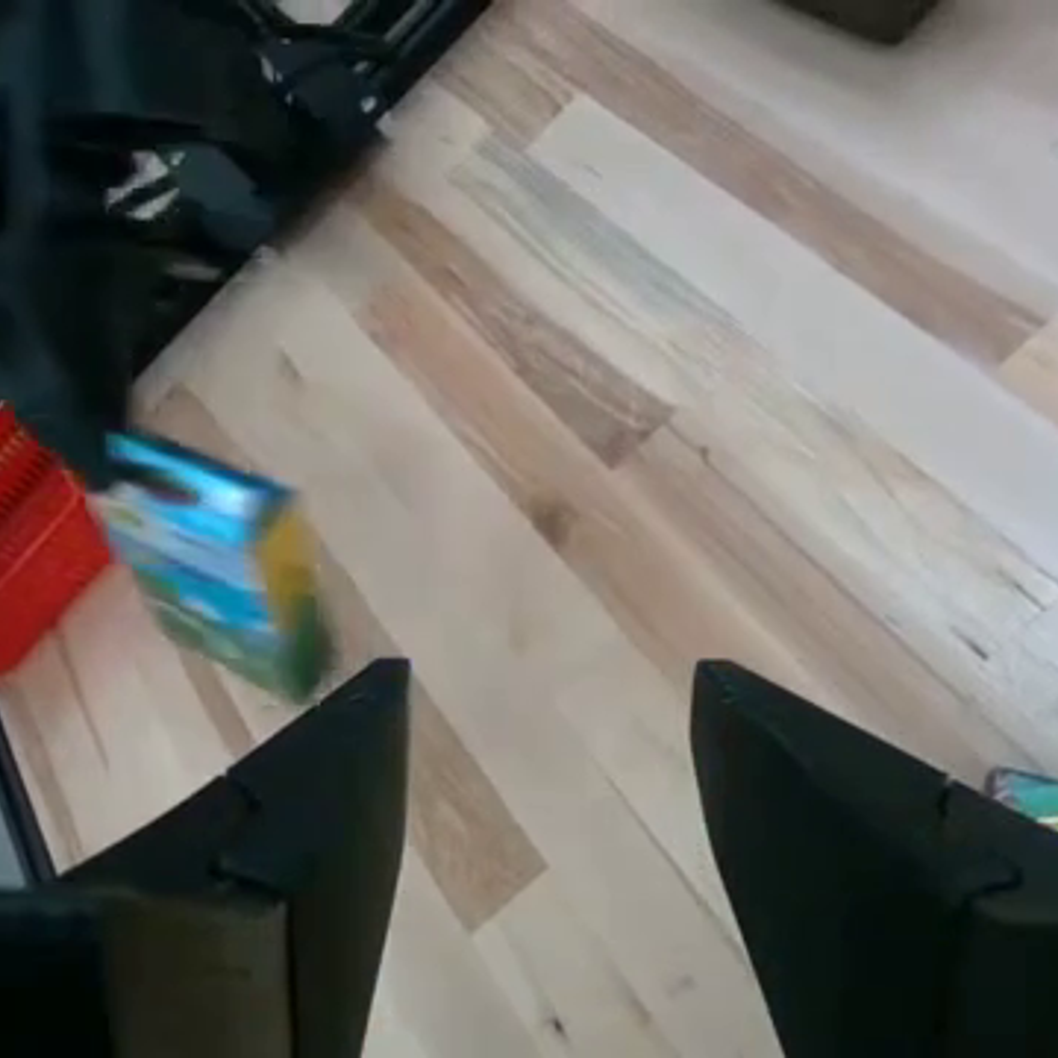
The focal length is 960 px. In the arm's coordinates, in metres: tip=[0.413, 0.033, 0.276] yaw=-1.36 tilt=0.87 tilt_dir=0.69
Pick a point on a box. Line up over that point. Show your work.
Box: at (210, 539)
Going straight down, the gripper lands at: (866, 851)
Offset right in the image ≈ -0.157 m
Offset up in the image ≈ 0.085 m
Image right, in the arm's axes = (cos(yaw), sin(yaw)) = (cos(-1.36), sin(-1.36)) = (0.209, -0.978)
Image up, in the arm's axes = (-sin(yaw), cos(yaw)) = (0.978, 0.209)
Move = offset right × image right + offset up × image up = -0.157 × (0.209, -0.978) + 0.085 × (0.978, 0.209) = (0.050, 0.171) m
New position = tip + move = (0.413, 0.033) + (0.050, 0.171) = (0.463, 0.204) m
Length of the move = √(0.050² + 0.171²) = 0.178 m
Lined up to begin with (within 0.02 m)? 0.178 ≥ 0.02, so no
